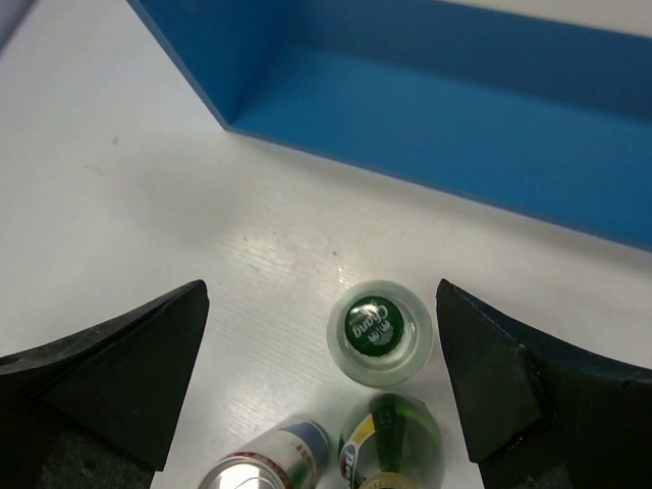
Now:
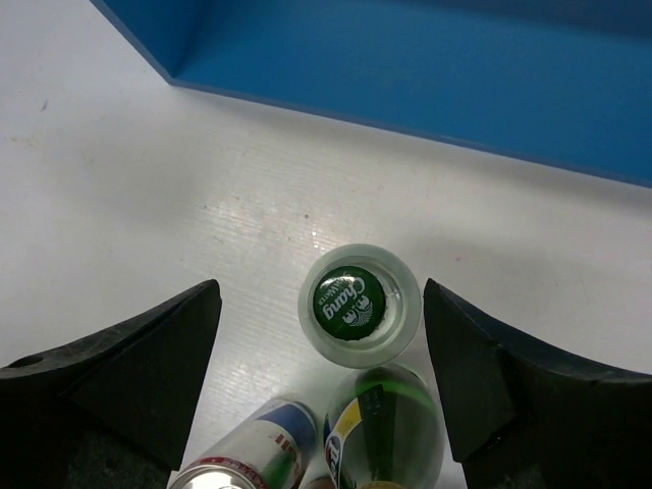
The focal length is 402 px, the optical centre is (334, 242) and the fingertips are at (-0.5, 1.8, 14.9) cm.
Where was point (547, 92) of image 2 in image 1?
[555, 159]
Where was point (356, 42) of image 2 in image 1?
[388, 105]
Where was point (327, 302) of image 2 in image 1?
[356, 323]
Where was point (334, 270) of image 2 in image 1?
[363, 298]
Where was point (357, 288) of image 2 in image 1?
[381, 314]
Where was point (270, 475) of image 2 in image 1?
[292, 475]
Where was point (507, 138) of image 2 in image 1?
[519, 197]
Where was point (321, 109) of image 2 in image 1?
[355, 161]
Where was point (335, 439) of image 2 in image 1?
[351, 447]
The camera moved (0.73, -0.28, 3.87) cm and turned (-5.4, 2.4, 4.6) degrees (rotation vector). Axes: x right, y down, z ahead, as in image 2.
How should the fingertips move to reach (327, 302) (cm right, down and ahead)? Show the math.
Same point in image 1: (356, 323)
Lens distortion: small
Without the rotation = (356, 323) rotated by (5.4, -2.4, -4.6) degrees = (344, 283)
Shift in y = 283 - 302 = -19 px
Pixels from centre = 283 - 242 = 41 px
Depth = (focal length * move down - pixels from centre * move ahead) / shift = (402 * (-0.28) - 41 * 3.87) / (-19) = (-112.56 - 158.67) / (-19) = -271.23 / (-19) = 14.3 cm
Right of the camera = (x - centre x) * depth / focal length = (327 - 334) * 14.3 / 402 = -0.2 cm
Down from the camera = (y - centre y) * depth / focal length = (302 - 242) * 14.3 / 402 = 2.1 cm
Offset = (right, down, depth) - fingertips = (-0.2, 2.1, 14.3) - (-0.5, 1.8, 14.9) = (0.3, 0.3, -0.6) cm
Would the fingertips close on that exact spot? yes
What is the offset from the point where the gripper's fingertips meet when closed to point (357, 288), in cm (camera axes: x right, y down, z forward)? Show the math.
Same point in image 1: (381, 314)
Lens distortion: small
Without the rotation = (381, 314) rotated by (5.4, -2.4, -4.6) degrees = (368, 272)
Shift in y = 272 - 288 = -16 px
Pixels from centre = 272 - 242 = 30 px
Depth = (focal length * move down - pixels from centre * move ahead) / shift = (402 * (-0.28) - 30 * 3.87) / (-16) = (-112.56 - 116.1) / (-16) = -228.66 / (-16) = 14.3 cm
Right of the camera = (x - centre x) * depth / focal length = (357 - 334) * 14.3 / 402 = 0.8 cm
Down from the camera = (y - centre y) * depth / focal length = (288 - 242) * 14.3 / 402 = 1.6 cm
Offset = (right, down, depth) - fingertips = (0.8, 1.6, 14.3) - (-0.5, 1.8, 14.9) = (1.3, -0.2, -0.6) cm
Would the fingertips close on that exact spot? yes
